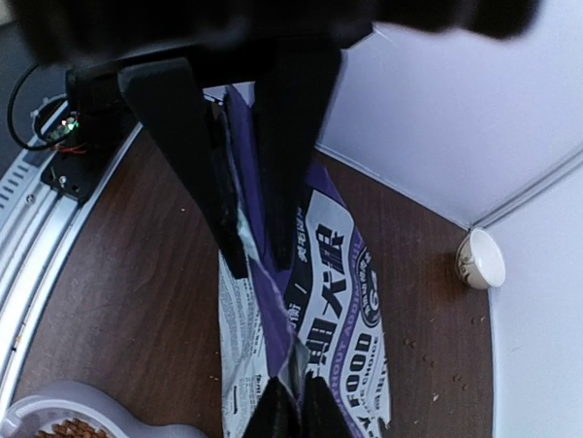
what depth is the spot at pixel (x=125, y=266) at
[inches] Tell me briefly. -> Relative to the camera, the spot at pixel (x=125, y=266) sits at a depth of 12.8 in.
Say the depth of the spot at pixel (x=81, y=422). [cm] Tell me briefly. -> The range from the camera to the spot at pixel (x=81, y=422) is 22.6 cm.
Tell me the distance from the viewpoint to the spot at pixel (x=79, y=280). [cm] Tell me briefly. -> The depth of the spot at pixel (x=79, y=280) is 29.4 cm.
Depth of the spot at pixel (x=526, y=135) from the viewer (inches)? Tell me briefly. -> Measured from the camera, the spot at pixel (x=526, y=135) is 19.7 in away.
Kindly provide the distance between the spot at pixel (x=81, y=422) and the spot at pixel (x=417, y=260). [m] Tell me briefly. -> Between the spot at pixel (x=81, y=422) and the spot at pixel (x=417, y=260), the distance is 0.529 m.
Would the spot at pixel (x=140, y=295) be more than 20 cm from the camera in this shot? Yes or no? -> yes
